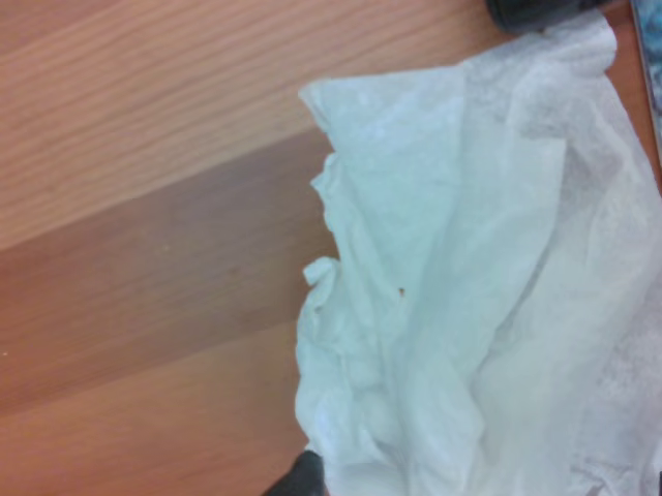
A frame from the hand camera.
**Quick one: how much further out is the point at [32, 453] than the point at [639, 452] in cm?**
Close to 3.1 centimetres.

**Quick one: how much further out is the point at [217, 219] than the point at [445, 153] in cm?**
Close to 2.5 centimetres.

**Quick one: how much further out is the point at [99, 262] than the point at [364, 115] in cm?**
Close to 3.0 centimetres.

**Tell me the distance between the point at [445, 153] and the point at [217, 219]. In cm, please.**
About 6.2 centimetres apart.

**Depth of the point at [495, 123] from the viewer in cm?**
Looks like 13.6 centimetres.

